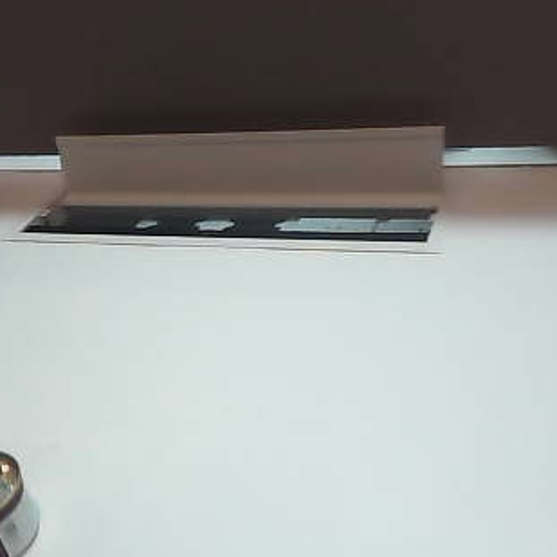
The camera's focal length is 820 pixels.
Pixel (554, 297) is 0.0 inches above the work surface.
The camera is 12.1 inches above the work surface.
